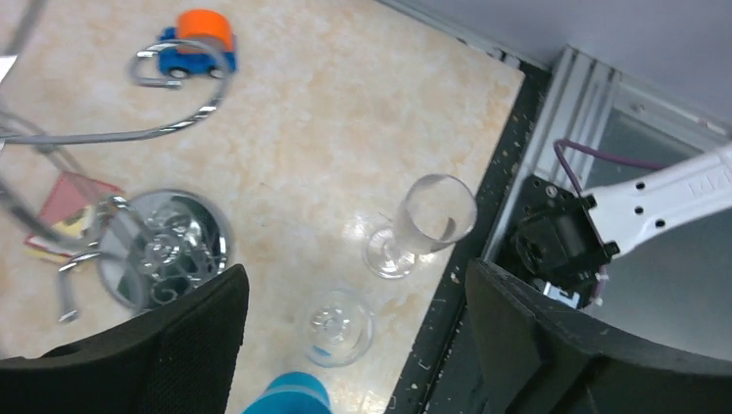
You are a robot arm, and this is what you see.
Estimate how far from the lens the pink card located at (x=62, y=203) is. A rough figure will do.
From where the picture was taken, the pink card located at (x=62, y=203) is about 467 millimeters away.
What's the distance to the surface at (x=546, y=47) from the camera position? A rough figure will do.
The distance between the lens and the surface at (x=546, y=47) is 635 millimeters.
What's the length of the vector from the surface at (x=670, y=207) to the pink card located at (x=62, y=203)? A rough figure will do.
The distance separating the surface at (x=670, y=207) and the pink card located at (x=62, y=203) is roughly 610 millimeters.
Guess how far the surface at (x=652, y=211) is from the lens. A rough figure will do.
The z-distance from the camera to the surface at (x=652, y=211) is 366 millimeters.
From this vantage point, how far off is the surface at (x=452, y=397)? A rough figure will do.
From the lens, the surface at (x=452, y=397) is about 478 millimeters away.
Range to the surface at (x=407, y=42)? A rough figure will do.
The distance from the camera to the surface at (x=407, y=42) is 598 millimeters.
